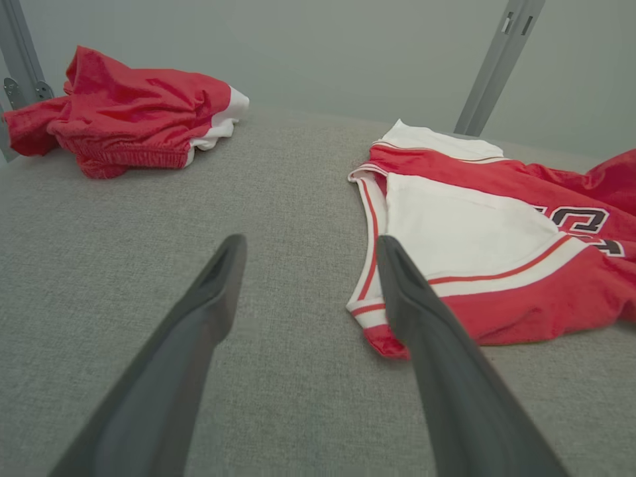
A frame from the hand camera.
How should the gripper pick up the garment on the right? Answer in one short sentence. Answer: Pinch a loose edge of the fabric gently and lift it slowly.
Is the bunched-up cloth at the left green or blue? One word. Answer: Red
I'm trying to figure out if the spot at (436, 173) or the garment seen at (473, 245) is closer to the camera. Which? Reply in plain English. Answer: It looks like the garment seen at (473, 245) is nearer.
I need the actual distance from the garment seen at (473, 245) to the spot at (42, 122), not the on-screen one. [cm] Reply in plain English. Answer: Close to 36.3 centimeters.
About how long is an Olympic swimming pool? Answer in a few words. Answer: 50 metres long
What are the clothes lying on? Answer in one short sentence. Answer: They are lying on a flat grey surface.
